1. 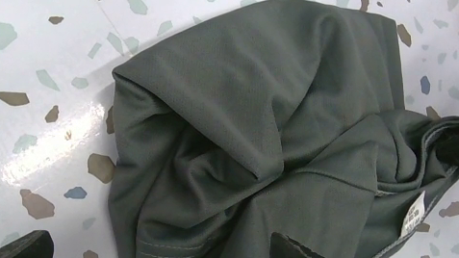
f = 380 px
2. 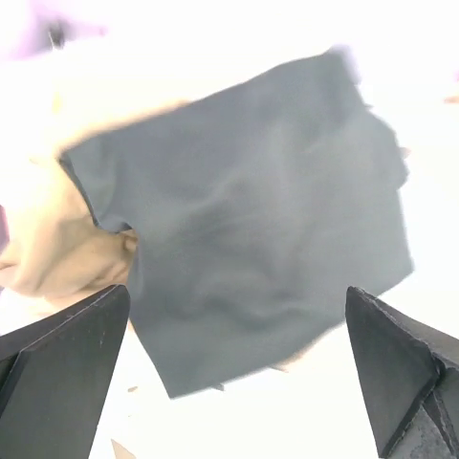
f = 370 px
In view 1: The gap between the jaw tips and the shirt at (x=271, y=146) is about 0.08 m.
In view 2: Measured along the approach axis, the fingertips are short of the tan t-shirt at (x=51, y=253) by 0.05 m.
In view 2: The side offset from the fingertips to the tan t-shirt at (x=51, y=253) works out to 0.11 m to the left.
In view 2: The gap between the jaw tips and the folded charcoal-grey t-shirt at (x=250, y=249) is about 0.10 m.
